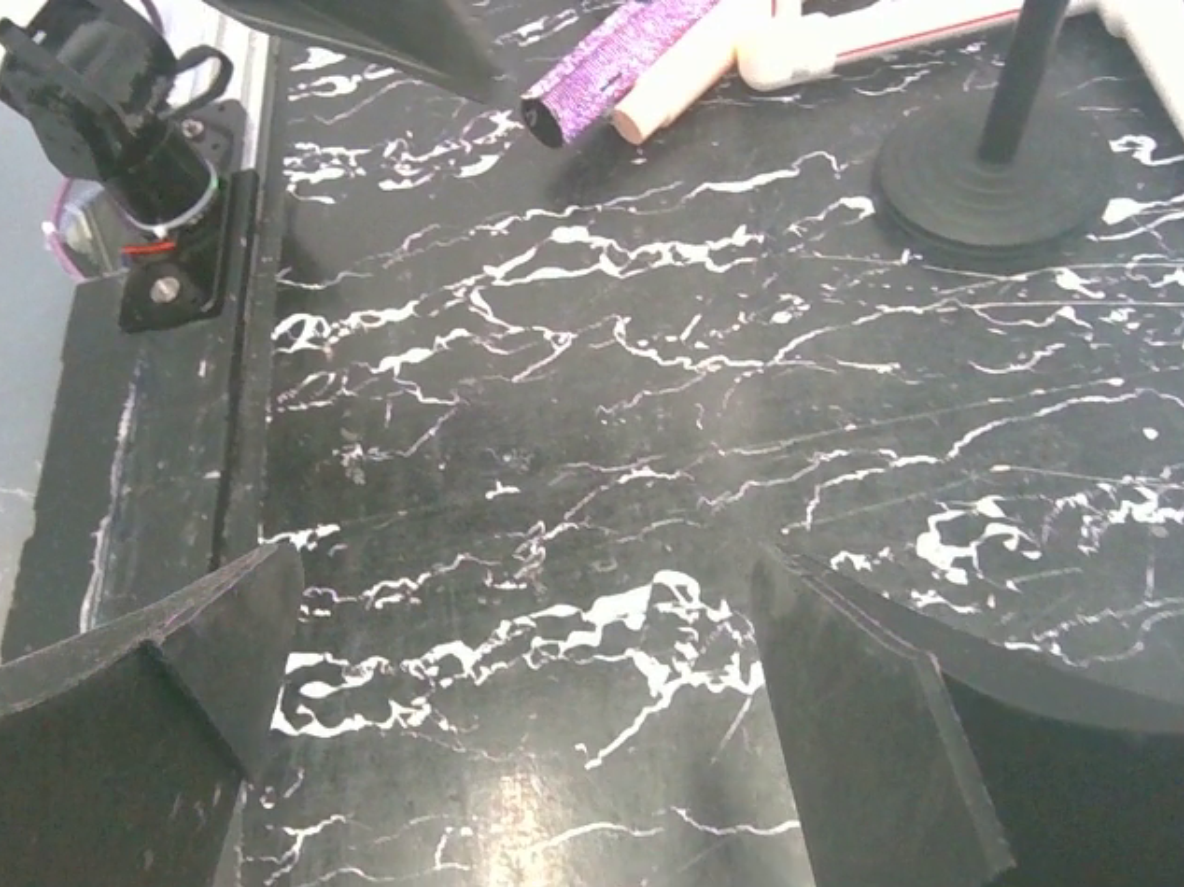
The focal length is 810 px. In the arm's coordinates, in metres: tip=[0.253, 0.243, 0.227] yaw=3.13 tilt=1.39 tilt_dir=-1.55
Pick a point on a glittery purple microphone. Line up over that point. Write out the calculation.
Glittery purple microphone: pixel (579, 92)
Spot straight below the gripper: (636, 749)
Offset right in the picture ≈ 0.000 m
Offset up in the picture ≈ 0.339 m
Picture right, in the arm's axes = (cos(yaw), sin(yaw)) = (cos(3.13), sin(3.13)) = (-1.000, 0.012)
Picture up, in the arm's axes = (-sin(yaw), cos(yaw)) = (-0.012, -1.000)
Move = offset right × picture right + offset up × picture up = 0.000 × (-1.000, 0.012) + 0.339 × (-0.012, -1.000) = (-0.004, -0.339) m
Goal = tip + move = (0.253, 0.243) + (-0.004, -0.339) = (0.249, -0.096) m
Distance to move = √((-0.004)² + (-0.339)²) = 0.339 m
Lined up before the move (within 0.02 m)? 0.339 ≥ 0.02, so no
